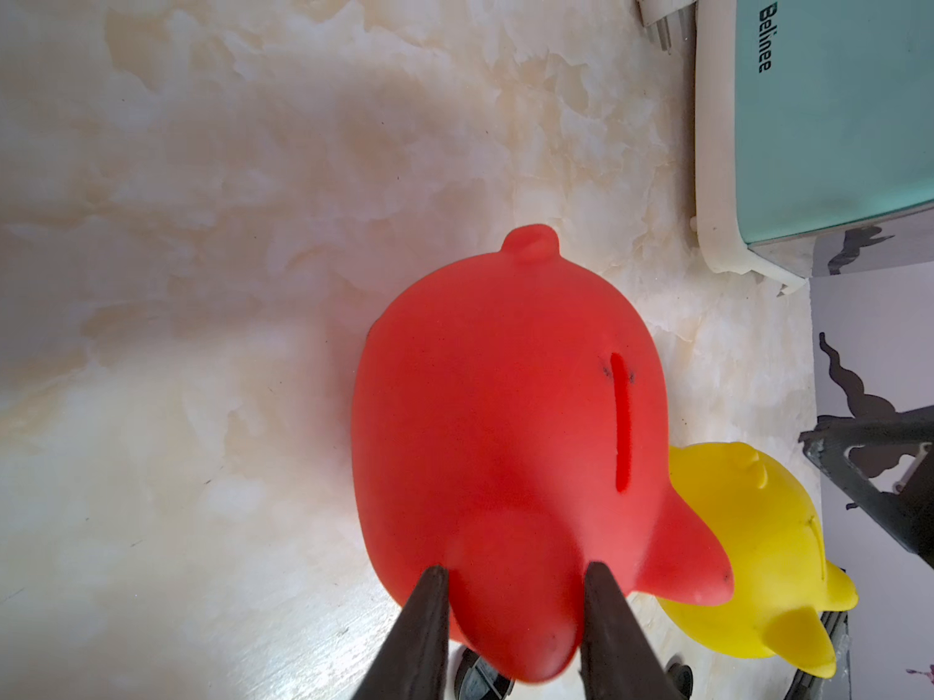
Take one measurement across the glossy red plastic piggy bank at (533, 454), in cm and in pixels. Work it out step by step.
True size ≈ 8.8 cm
Edge pixels: (362, 531), (666, 395)
Size in pixels = √((666 − 362)² + (531 − 395)²) = 333 px
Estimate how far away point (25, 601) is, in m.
0.111
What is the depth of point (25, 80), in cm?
11.0
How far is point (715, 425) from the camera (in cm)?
37.4
